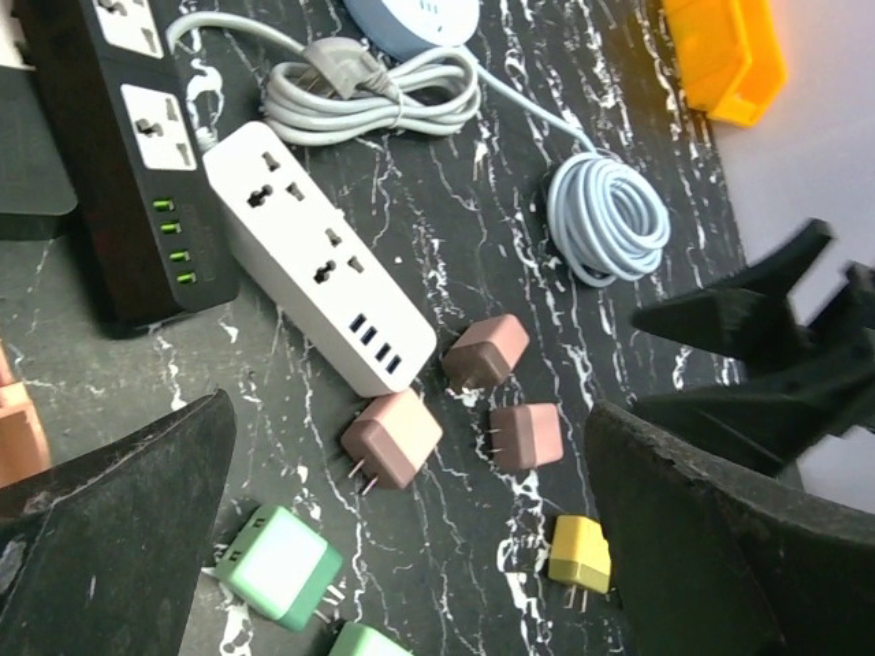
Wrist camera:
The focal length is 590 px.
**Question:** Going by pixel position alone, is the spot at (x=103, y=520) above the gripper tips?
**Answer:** no

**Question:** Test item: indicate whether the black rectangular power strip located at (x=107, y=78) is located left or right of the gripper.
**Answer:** left

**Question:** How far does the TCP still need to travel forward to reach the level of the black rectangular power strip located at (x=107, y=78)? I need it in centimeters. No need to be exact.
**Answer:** 14 centimeters

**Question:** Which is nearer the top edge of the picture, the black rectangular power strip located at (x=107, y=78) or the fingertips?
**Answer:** the black rectangular power strip located at (x=107, y=78)

